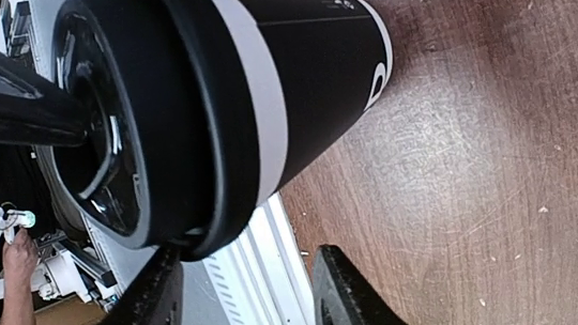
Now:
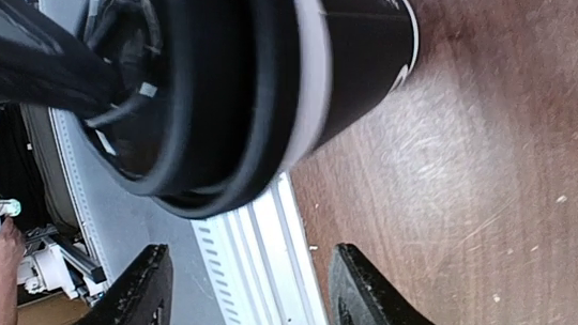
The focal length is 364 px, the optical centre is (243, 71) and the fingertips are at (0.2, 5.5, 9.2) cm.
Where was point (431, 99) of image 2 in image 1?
[408, 113]
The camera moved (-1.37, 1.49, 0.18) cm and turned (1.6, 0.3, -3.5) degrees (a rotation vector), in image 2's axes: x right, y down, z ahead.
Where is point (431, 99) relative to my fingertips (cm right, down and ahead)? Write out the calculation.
Same point in image 1: (408, 113)
Lens distortion: large, but it mostly cancels out here
Without the rotation = (408, 113) rotated by (-1.6, -0.3, 3.5) degrees = (403, 133)
Shift in y = 133 − 99 = 34 px
Pixels from centre = 133 − 71 = 62 px
Depth = (focal length × move down − pixels from centre × move ahead) ÷ shift = (364 × 1.49 − 62 × 0.18) ÷ 34 = (542.36 − 11.16) ÷ 34 = 531.2 ÷ 34 = 15.6 cm
Right of the camera ≈ 8.9 cm
Down from the camera ≈ 1.4 cm
From the fingertips = (right, down, depth) − fingertips = (8.9, 1.4, 15.6) − (0.2, 5.5, 9.2) = (8.7, -4.1, 6.4) cm
Is that point where the fingertips would close? no
